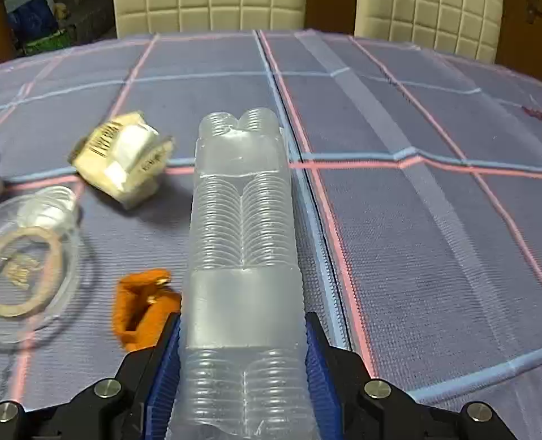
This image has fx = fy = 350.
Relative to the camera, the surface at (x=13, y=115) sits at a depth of 294 mm.
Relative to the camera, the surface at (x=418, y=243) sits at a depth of 195 mm.
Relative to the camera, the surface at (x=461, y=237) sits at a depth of 201 mm.
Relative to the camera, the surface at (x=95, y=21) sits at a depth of 2870 mm.
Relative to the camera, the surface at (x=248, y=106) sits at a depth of 298 mm.
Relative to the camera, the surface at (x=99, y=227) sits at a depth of 187 mm.
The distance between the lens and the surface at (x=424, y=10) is 601 mm.
